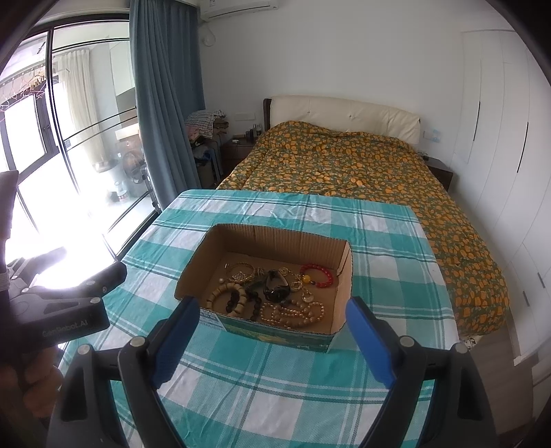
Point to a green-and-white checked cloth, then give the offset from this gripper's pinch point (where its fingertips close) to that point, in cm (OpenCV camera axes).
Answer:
(275, 379), offset (0.6, 19.6, 16.5)

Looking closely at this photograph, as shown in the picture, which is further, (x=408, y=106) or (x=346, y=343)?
(x=408, y=106)

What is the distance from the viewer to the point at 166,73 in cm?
123.8

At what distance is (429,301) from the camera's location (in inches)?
14.21

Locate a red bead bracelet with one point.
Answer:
(318, 274)

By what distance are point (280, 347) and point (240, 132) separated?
2.54 meters

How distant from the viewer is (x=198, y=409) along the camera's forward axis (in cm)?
24.8

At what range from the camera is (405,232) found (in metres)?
0.54

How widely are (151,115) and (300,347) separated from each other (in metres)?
1.86

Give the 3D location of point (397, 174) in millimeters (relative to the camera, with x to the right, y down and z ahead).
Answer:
(1040, -530, 1471)

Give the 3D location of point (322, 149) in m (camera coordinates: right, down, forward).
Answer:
(0.465, -0.809, 1.771)

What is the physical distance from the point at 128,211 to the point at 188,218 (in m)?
1.52

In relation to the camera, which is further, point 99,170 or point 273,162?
point 99,170

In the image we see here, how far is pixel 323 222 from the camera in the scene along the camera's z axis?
590 millimetres

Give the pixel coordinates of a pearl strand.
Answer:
(292, 312)

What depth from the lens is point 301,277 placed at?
44.1 cm

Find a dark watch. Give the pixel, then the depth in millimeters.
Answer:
(275, 287), 391 millimeters

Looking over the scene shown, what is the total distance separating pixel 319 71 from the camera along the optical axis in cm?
166.6

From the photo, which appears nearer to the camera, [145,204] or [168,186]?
[168,186]

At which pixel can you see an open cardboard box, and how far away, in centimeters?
[193,268], 40.0 centimeters

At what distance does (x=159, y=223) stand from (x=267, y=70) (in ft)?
7.01

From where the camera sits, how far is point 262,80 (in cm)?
187.0

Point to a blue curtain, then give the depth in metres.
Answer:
(162, 103), 1.333 metres
